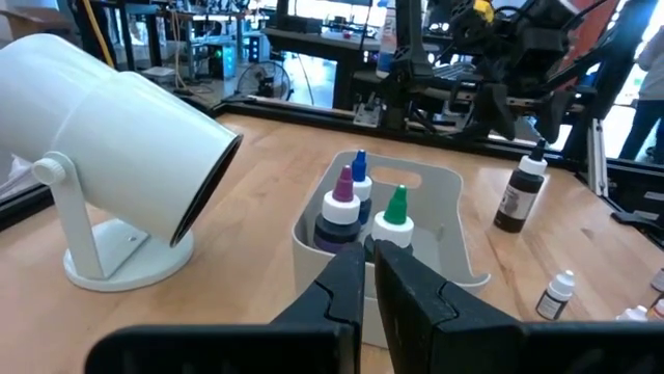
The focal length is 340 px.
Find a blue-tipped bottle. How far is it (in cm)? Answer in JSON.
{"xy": [363, 182], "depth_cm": 28.3}
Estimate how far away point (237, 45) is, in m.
4.461
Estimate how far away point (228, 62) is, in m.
4.501
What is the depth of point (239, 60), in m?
4.548
